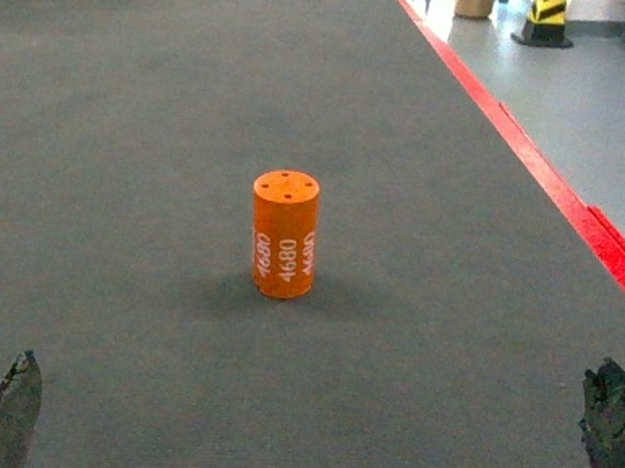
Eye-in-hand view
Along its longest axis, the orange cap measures 89 millimeters.
